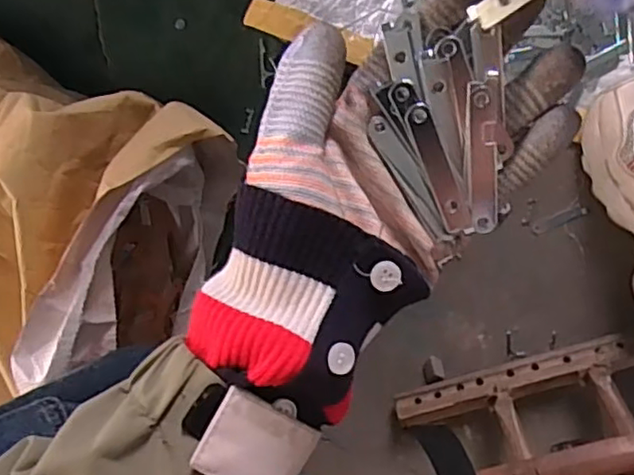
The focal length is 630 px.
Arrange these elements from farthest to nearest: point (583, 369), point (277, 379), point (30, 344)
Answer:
point (583, 369) > point (30, 344) > point (277, 379)

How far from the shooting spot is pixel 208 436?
216 millimetres

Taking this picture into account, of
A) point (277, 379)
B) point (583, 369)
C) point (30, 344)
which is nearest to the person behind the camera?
point (277, 379)

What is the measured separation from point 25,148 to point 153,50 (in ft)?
0.82

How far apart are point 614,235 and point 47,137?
0.54 metres

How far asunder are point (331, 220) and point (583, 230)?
1.627 ft

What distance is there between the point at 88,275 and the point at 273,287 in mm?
327

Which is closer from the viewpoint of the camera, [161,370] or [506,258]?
[161,370]

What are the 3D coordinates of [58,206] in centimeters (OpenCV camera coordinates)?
(-22.3, -2.7, 54.0)

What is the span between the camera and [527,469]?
0.44 meters

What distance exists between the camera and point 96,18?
0.72 meters

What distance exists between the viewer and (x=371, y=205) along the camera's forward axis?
0.24m

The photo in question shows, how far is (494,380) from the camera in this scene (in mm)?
646

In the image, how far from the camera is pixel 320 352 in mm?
220

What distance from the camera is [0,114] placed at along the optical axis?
539 millimetres

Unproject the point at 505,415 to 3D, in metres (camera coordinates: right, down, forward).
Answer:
(0.184, 0.173, 0.623)

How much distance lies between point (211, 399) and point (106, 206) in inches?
13.32

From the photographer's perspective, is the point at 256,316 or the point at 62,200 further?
the point at 62,200

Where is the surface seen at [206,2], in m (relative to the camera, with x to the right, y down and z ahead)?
(-0.122, -0.260, 0.697)

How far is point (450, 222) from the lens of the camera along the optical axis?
0.803ft

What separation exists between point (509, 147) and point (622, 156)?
0.40 meters

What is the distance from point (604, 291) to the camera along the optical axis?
643mm
